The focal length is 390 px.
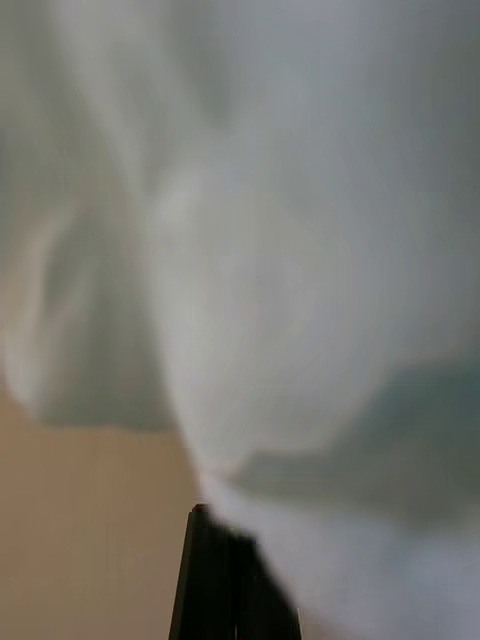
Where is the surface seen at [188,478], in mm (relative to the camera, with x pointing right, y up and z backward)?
(-22, -70, -172)

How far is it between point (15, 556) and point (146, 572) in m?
0.06

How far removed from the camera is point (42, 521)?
181 mm

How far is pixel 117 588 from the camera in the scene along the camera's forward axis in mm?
173

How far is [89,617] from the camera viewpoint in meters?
0.17

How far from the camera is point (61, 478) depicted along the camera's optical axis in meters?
0.18

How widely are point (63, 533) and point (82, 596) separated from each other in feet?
0.09

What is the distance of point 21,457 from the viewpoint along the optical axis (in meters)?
0.18

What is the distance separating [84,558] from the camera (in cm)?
17.6

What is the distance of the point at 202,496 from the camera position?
17.1 centimetres

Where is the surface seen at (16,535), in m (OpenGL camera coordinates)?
(-0.104, -0.101, -0.182)

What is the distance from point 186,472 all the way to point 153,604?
5.9cm

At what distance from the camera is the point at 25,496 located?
0.18 meters

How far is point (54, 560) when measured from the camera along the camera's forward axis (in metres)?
0.18

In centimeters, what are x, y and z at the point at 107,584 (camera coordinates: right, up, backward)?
(-5.8, -11.9, -17.4)

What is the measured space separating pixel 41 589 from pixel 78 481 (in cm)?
5.2

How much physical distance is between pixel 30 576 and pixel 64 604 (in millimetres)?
20

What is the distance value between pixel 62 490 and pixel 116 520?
0.096 feet
